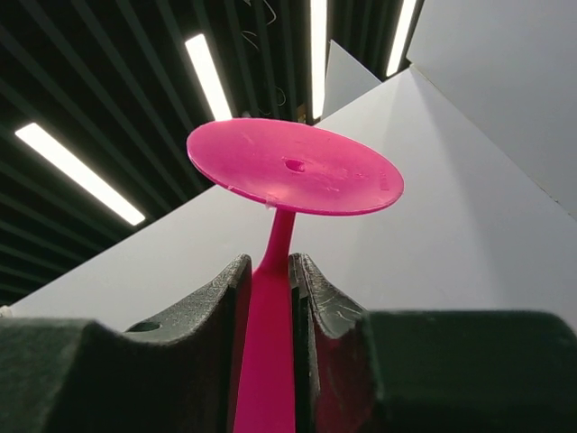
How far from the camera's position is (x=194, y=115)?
7.472 ft

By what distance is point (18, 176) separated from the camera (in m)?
1.834

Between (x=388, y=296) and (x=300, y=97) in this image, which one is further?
(x=300, y=97)

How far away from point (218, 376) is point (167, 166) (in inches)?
102.14

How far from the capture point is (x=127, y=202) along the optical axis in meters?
2.516

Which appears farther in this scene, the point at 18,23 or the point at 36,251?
the point at 36,251

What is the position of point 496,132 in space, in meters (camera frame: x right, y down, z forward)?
(0.426, -0.180, 0.723)

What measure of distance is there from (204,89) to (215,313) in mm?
2152

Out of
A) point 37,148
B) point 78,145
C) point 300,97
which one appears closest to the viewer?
point 37,148

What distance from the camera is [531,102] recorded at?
62.6 cm

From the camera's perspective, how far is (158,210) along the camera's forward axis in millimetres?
2912

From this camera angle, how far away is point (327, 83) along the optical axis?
3.798 feet

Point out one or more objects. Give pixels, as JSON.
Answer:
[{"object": "wine glass", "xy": [293, 166]}]

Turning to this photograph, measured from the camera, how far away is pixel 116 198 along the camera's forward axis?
7.886ft

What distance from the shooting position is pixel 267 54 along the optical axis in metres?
2.062

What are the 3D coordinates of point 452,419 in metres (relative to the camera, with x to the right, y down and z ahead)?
(0.014, 0.018, 0.031)

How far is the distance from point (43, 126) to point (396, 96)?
5.611 ft

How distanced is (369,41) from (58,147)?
203.9 cm
